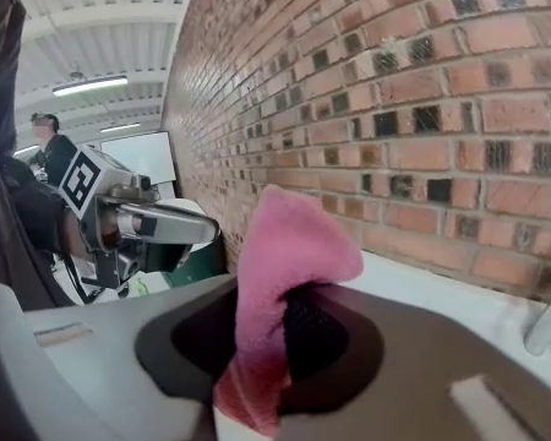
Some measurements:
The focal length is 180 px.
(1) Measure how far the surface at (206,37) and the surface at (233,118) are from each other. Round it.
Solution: about 26 inches
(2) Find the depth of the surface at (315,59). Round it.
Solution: about 14 inches
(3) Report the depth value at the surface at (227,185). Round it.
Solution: about 43 inches
